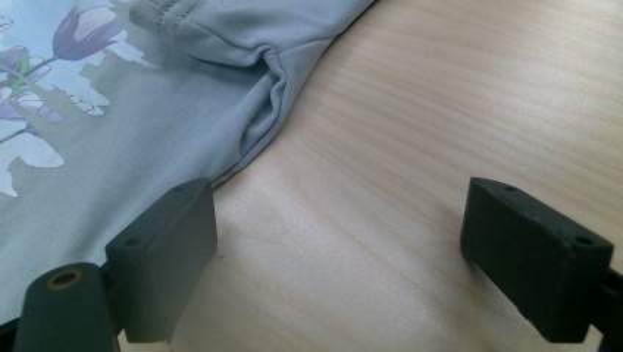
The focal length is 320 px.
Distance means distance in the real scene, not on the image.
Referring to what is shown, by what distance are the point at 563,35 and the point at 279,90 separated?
14.0 centimetres

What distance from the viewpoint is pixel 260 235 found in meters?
0.104

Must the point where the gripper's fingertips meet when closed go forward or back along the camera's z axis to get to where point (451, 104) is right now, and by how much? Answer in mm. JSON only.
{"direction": "forward", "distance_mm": 18}

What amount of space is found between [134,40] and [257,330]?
0.134m

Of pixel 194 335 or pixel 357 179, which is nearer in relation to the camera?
pixel 194 335

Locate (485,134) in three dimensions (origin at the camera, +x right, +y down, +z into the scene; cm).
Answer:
(6.8, -1.6, 12.3)

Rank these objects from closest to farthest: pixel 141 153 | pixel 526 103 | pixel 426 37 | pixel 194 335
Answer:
1. pixel 194 335
2. pixel 141 153
3. pixel 526 103
4. pixel 426 37

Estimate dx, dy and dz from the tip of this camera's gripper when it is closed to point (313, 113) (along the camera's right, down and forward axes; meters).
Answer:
(-0.008, -0.031, 0.016)

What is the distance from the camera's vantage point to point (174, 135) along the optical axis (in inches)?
4.55

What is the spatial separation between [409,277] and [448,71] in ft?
0.307

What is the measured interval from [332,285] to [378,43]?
0.366ft

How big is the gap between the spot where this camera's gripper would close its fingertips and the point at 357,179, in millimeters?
9

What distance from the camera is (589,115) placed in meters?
0.128

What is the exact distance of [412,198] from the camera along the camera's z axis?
0.110m

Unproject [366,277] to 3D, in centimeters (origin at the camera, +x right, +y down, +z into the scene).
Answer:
(1.7, 3.1, 9.7)

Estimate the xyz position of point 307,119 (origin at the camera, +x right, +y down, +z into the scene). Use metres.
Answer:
(-0.001, -0.022, 0.127)

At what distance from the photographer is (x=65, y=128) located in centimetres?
12.2

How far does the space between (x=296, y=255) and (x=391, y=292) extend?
0.031 metres

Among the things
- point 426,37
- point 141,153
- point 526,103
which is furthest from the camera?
point 426,37

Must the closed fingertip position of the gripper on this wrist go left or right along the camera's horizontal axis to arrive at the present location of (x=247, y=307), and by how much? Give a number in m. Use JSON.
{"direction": "left", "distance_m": 0.027}

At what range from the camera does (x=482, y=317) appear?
0.300ft

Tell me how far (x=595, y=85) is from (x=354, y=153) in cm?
11.1

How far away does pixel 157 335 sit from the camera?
6.1cm

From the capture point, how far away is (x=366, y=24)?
0.511 ft

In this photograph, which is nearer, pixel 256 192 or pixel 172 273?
pixel 172 273

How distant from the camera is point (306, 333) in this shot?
0.294 ft
